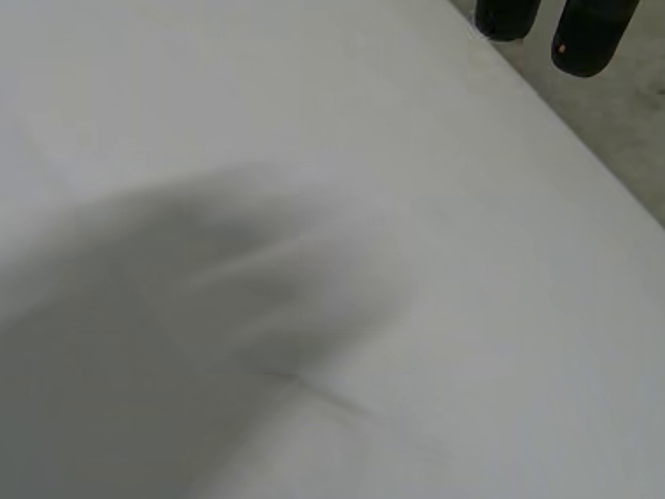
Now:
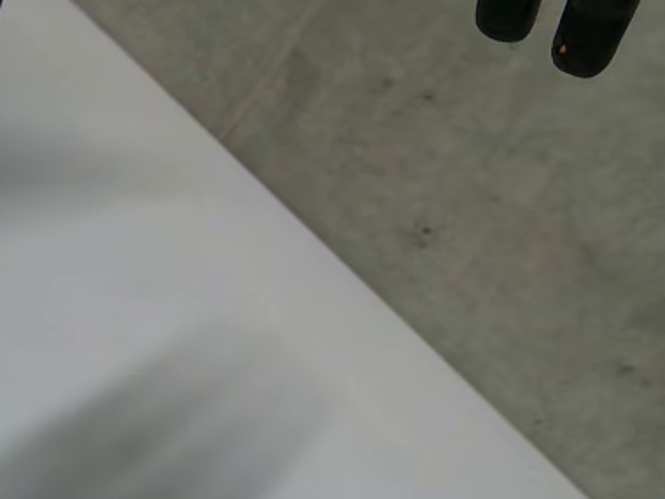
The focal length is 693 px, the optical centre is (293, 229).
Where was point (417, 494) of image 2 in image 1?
[658, 324]
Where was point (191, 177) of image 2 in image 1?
[429, 20]
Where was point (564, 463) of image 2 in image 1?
out of view
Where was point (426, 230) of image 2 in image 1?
[661, 91]
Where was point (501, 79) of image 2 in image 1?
out of view
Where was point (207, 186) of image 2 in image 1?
[443, 30]
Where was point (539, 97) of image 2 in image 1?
out of view
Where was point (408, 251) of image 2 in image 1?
[638, 113]
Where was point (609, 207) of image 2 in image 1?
out of view
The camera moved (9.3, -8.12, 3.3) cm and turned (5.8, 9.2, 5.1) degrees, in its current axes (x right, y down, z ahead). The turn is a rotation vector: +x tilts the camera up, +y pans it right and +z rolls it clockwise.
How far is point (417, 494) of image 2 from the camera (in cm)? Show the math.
In image 1: (658, 324)
Lens distortion: small
Without the rotation = (658, 324) rotated by (-5.8, -9.2, -5.1) degrees = (540, 361)
Disparity in y = 361 − 494 = -133 px
Pixels from centre = 361 − 229 = 132 px
Depth = (focal length × move down − pixels from centre × move ahead) / disparity = (693 × (-8.12) − 132 × 3.3) / (-133) = (-5627.16 − 435.6) / (-133) = -6062.76 / (-133) = 45.6 cm
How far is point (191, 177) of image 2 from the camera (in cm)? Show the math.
In image 1: (429, 20)
Lens distortion: small
Without the rotation = (429, 20) rotated by (-5.8, -9.2, -5.1) degrees = (299, 91)
Disparity in x = 299 − 191 = 108 px
Pixels from centre = 299 − 293 = 6 px
Depth = (focal length × move right − pixels from centre × move ahead) / disparity = (693 × 9.3 − 6 × 3.3) / 108 = (6444.9 − 19.8) / 108 = 6425.1 / 108 = 59.5 cm
